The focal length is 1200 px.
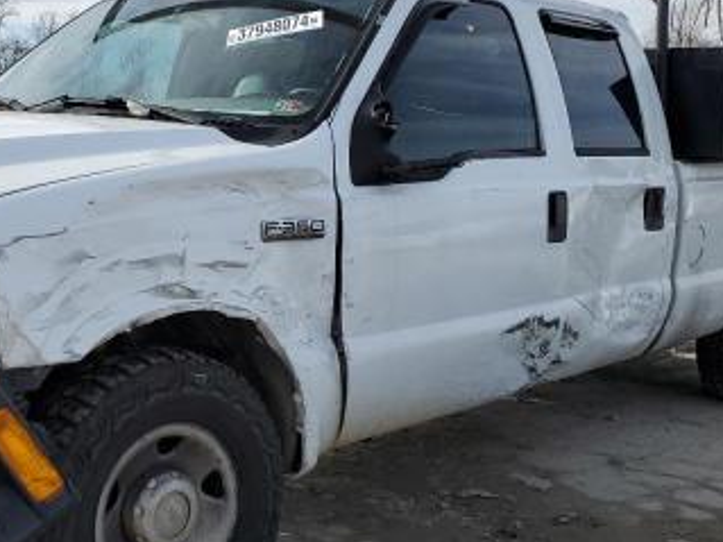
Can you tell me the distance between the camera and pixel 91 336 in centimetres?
284

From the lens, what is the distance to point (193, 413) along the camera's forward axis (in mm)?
3122

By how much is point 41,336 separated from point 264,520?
978 mm

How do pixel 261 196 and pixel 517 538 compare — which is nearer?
pixel 261 196

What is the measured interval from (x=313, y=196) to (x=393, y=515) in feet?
5.25

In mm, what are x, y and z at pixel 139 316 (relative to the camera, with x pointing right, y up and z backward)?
(-557, -113, -2968)

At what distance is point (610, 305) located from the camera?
5.05m

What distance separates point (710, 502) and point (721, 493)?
160 millimetres

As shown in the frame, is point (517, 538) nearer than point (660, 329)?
Yes

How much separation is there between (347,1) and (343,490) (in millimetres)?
1971

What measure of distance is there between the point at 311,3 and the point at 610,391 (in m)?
3.75

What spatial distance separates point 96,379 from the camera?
2.94m

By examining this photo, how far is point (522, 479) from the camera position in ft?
17.0

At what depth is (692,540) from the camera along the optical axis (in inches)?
179

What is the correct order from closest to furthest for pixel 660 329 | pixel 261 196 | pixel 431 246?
pixel 261 196
pixel 431 246
pixel 660 329

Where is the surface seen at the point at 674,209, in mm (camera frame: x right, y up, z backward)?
(1368, 267, -5489)

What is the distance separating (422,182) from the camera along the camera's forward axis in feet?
12.9

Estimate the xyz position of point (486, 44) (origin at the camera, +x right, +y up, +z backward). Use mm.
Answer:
(442, 815, -4427)

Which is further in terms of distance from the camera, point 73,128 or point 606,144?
point 606,144

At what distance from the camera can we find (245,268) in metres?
3.29

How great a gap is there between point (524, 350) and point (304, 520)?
3.38ft

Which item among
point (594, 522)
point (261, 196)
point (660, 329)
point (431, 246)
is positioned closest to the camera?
point (261, 196)

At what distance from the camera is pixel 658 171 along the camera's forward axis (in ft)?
17.5
